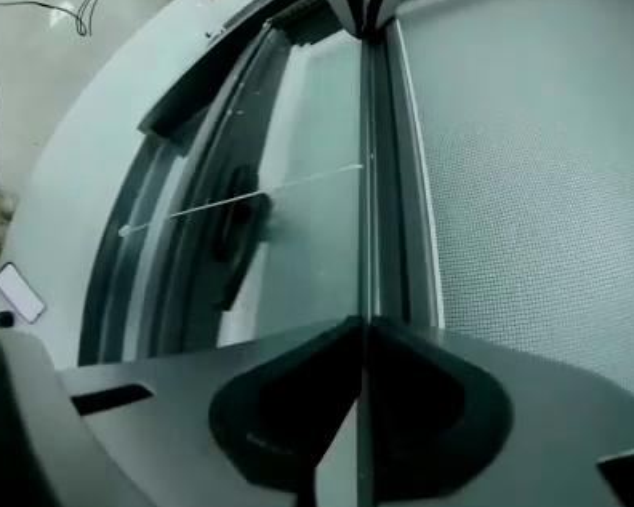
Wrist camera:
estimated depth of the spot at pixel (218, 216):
27.4 cm.
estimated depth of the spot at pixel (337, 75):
29.9 cm.
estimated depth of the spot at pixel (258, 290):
25.1 cm.
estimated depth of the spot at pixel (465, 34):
18.6 cm.
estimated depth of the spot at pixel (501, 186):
14.4 cm.
